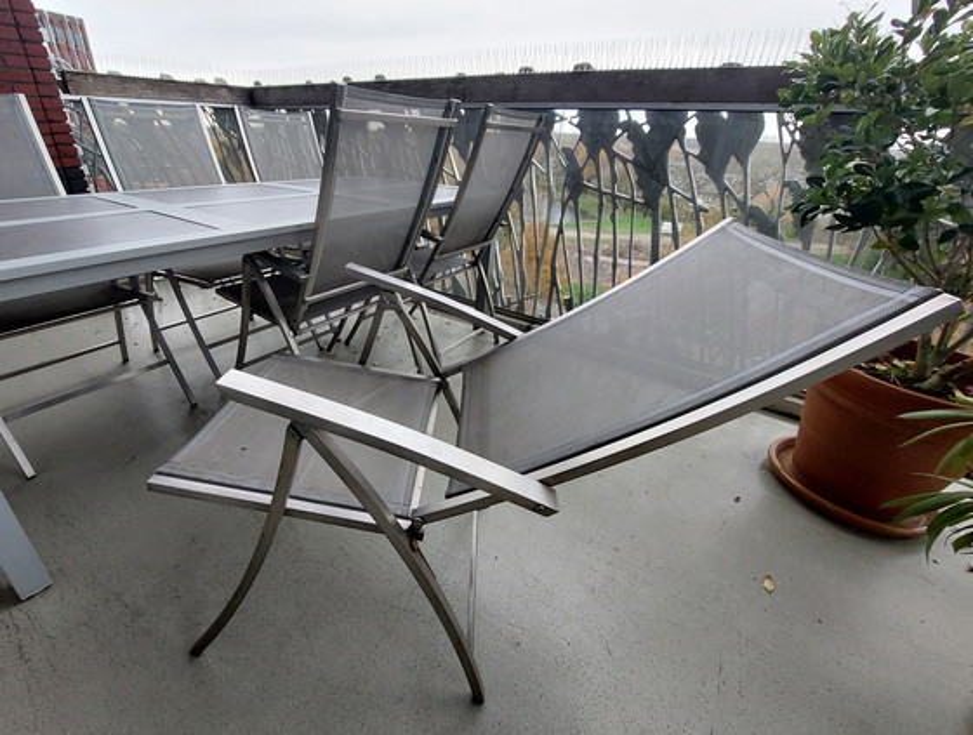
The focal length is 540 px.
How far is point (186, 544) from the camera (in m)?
1.094
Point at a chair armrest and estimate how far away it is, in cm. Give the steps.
Location: (388, 440)
Opposite edges: (221, 377), (555, 503)
Span in pixels = sqrt((555 - 221)^2 + (503 - 377)^2) = 357 px
Physical span ≈ 43.2 cm
Depth = focal length * physical span / span in pixels = 540 * 43.2 / 357 = 65.3 cm
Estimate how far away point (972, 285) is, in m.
1.026
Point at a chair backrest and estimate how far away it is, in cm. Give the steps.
Location: (683, 351)
Opposite edges: (461, 424), (958, 299)
Span in pixels = sqrt((958 - 461)^2 + (424 - 299)^2) = 512 px
Physical span ≈ 73.4 cm
Depth = focal length * physical span / span in pixels = 540 * 73.4 / 512 = 77.4 cm
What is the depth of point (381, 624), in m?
0.968
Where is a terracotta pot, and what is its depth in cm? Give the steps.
Location: (862, 450)
Opposite edges: (772, 452), (963, 435)
Span in pixels = sqrt((963 - 772)^2 + (452 - 435)^2) = 192 px
Physical span ≈ 40.8 cm
Depth = focal length * physical span / span in pixels = 540 * 40.8 / 192 = 114.8 cm
